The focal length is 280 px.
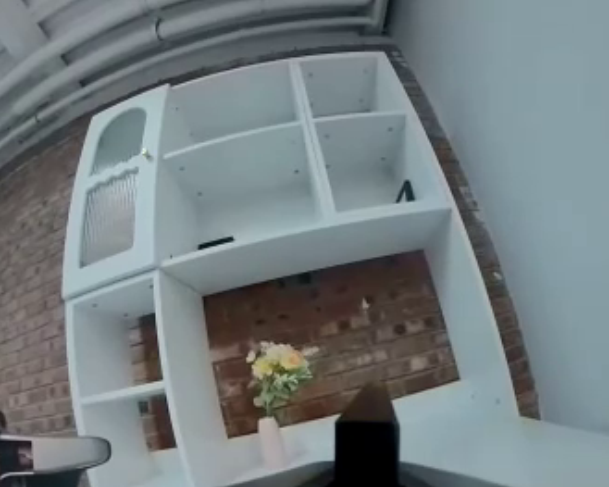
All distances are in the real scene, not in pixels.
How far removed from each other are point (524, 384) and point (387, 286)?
599 millimetres

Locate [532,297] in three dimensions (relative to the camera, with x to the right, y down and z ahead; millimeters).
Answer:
(723, 136, 697)

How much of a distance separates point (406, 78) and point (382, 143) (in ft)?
2.514

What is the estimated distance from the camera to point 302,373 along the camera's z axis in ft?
1.918

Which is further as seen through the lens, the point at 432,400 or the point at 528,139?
the point at 528,139

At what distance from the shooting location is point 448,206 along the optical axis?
2.009 feet

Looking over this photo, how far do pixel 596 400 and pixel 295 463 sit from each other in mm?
835

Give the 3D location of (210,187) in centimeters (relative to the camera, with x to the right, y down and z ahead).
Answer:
(-29.4, -17.8, 90.4)

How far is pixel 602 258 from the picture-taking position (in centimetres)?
44.1

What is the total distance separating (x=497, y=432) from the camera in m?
0.360

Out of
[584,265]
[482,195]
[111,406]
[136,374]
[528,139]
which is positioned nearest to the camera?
[584,265]

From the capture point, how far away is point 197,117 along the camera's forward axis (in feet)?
3.254

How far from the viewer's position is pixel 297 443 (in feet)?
2.007

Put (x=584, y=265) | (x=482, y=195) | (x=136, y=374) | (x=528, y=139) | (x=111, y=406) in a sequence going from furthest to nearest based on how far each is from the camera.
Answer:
(x=482, y=195), (x=136, y=374), (x=528, y=139), (x=111, y=406), (x=584, y=265)

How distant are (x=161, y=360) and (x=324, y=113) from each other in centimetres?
97.5

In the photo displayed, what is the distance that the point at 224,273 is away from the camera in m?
0.727

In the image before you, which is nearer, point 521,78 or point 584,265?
point 584,265

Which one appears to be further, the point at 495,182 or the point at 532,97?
the point at 495,182

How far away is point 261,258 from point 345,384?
440mm

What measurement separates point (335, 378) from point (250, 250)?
0.448m

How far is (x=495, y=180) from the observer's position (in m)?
0.852

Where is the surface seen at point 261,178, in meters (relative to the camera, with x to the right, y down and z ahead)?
(-0.135, -0.204, 0.915)

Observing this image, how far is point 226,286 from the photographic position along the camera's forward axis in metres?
0.799
